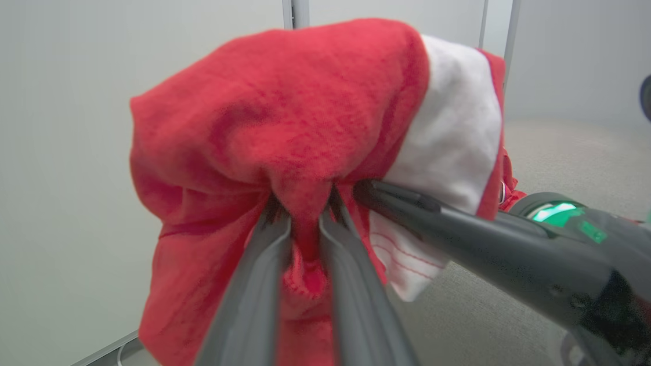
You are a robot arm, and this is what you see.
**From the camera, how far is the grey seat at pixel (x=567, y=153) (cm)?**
About 71.5 centimetres.

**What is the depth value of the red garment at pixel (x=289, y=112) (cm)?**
About 8.1 centimetres.

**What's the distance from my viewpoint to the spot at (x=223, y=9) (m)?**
About 0.550 metres.

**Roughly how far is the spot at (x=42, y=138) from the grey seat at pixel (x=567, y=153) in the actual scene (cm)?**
About 110.6 centimetres.

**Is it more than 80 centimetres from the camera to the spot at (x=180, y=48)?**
No.

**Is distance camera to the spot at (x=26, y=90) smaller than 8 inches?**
No.

